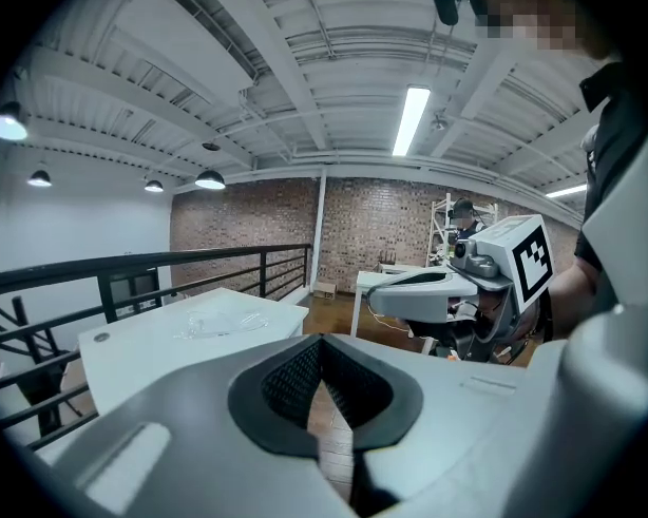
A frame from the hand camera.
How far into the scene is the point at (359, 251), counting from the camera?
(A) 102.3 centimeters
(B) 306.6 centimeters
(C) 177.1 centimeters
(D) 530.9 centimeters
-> (B)
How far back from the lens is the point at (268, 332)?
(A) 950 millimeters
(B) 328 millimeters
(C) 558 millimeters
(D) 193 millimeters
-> (C)
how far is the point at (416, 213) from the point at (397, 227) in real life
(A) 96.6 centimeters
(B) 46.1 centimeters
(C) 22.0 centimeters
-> (B)
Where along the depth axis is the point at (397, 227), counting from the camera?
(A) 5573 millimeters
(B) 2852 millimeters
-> (B)
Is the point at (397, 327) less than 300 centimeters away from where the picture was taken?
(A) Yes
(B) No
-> (A)
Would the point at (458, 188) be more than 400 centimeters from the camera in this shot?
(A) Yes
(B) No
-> (B)
